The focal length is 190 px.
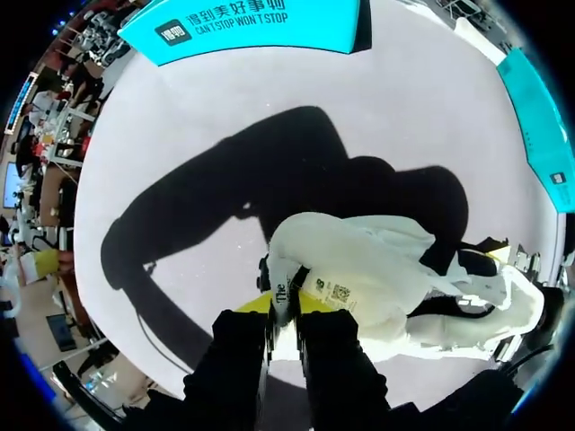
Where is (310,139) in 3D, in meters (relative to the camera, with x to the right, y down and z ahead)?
(0.024, -0.080, 0.177)

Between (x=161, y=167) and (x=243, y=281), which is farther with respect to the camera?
(x=161, y=167)

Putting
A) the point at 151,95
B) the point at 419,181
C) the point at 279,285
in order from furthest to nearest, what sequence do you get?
1. the point at 151,95
2. the point at 419,181
3. the point at 279,285

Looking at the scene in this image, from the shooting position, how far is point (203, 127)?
196mm

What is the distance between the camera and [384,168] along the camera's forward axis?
0.165 metres

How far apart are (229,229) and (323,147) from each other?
0.410 feet

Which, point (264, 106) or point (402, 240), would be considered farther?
point (264, 106)

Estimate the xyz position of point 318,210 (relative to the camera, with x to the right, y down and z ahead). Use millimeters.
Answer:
(30, -9, 175)

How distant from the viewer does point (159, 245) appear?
0.204 m

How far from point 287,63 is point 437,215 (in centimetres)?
25.2

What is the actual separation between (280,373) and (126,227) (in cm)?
30.1

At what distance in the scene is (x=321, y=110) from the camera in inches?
6.88

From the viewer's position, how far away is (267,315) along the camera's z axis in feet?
0.288

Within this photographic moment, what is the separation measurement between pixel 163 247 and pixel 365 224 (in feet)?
0.749

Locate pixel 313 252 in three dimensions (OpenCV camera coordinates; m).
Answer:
(0.016, 0.020, 0.112)

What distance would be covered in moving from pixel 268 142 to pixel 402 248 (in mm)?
161

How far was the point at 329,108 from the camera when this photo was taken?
17.4cm

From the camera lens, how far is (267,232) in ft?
0.597

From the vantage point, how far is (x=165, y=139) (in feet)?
0.675

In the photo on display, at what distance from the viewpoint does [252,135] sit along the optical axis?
0.186m

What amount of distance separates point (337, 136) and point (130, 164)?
0.302 m

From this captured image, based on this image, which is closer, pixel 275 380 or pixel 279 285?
pixel 279 285

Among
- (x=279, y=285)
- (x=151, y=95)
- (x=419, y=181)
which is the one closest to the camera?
(x=279, y=285)
